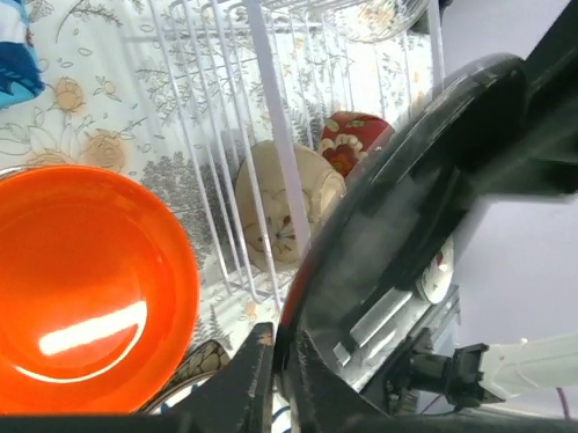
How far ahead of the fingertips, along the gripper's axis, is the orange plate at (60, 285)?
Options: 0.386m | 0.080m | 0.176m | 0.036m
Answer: 0.080m
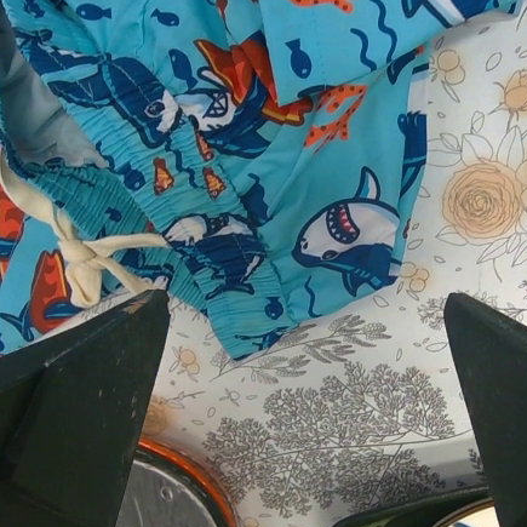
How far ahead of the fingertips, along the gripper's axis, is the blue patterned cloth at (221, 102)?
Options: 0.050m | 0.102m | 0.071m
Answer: 0.102m
